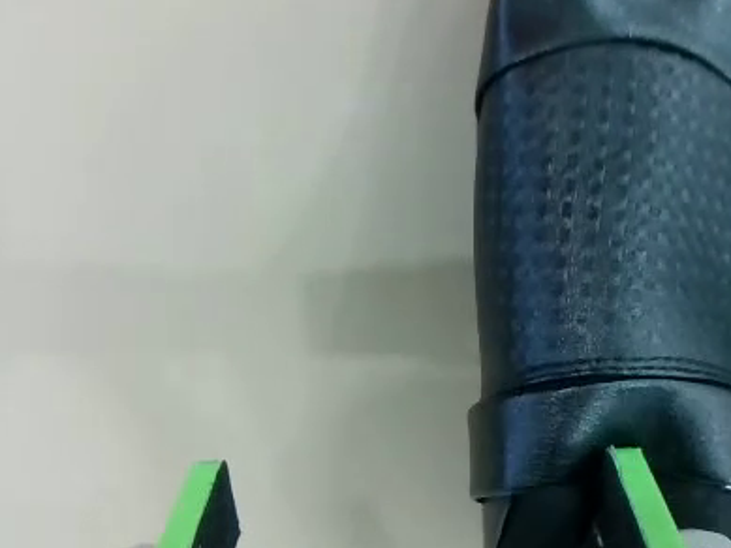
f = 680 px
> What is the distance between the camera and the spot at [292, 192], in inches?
8.2 inches
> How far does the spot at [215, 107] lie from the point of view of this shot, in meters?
0.203 meters
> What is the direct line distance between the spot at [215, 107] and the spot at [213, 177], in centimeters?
2.2 centimeters
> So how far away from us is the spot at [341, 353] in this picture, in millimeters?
227 millimeters
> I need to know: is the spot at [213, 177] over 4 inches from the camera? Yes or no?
Yes
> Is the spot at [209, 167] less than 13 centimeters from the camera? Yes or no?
No
